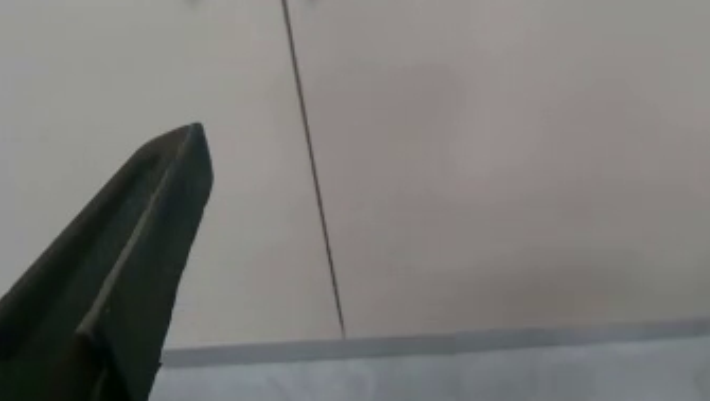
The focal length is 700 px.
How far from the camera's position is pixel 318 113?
53.0 cm

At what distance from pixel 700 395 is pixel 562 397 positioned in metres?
0.16

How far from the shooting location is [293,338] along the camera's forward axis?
74.1cm

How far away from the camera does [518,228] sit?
62.9cm

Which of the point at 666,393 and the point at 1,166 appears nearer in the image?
the point at 1,166

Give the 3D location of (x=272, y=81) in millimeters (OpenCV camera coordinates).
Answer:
(-58, -87, 509)

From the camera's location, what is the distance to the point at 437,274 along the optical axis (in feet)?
2.21

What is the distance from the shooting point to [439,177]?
0.58 m

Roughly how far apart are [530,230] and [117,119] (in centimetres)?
36.4

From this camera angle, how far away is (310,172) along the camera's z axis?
0.57 metres

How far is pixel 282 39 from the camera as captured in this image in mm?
483

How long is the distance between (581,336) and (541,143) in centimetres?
37.3

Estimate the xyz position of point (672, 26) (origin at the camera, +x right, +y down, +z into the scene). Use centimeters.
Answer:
(23.1, -12.7, 47.8)

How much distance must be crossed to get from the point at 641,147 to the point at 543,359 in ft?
1.16

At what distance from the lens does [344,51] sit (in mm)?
491

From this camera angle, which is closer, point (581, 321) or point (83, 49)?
point (83, 49)

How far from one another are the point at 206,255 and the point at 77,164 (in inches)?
5.55

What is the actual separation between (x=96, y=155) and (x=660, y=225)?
49.6cm

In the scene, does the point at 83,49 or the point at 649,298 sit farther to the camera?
the point at 649,298

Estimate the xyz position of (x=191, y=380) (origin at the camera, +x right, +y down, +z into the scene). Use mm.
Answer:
(-190, 212, 851)

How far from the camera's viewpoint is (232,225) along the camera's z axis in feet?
2.01
